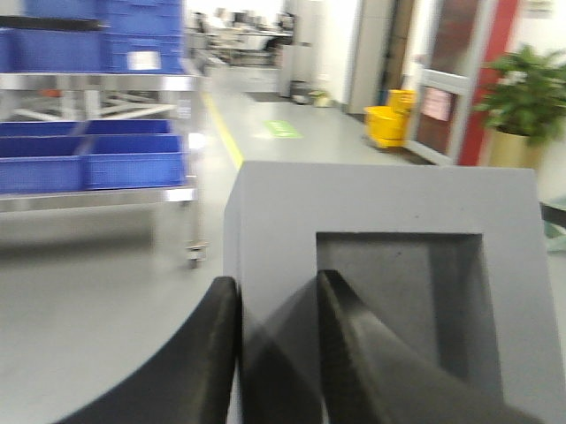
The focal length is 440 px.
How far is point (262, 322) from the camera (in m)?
0.112
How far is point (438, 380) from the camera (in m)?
0.069
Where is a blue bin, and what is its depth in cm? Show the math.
Pixel: (140, 161)
Opposite edges: (86, 163), (183, 159)
Span in pixels = sqrt((183 - 86)^2 + (163 - 159)^2) = 97 px
Physical span: about 41.2 cm
Depth = focal length * physical span / span in pixels = 440 * 41.2 / 97 = 186.9 cm
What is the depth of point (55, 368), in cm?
145.6
